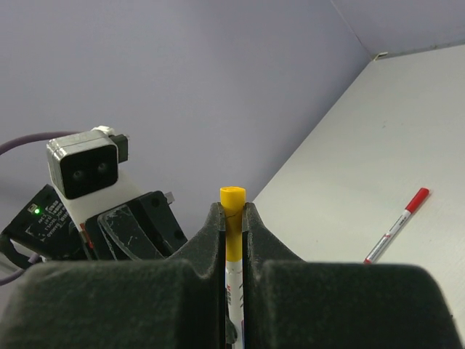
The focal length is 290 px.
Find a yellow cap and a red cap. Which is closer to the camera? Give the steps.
Yellow cap: at (231, 195), depth: about 13.5 cm
Red cap: at (423, 192), depth: about 40.9 cm
Compare the depths: 13.5 < 40.9
Answer: yellow cap
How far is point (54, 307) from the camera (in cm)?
3.2
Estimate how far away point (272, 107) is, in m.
0.780
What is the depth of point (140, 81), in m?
0.668
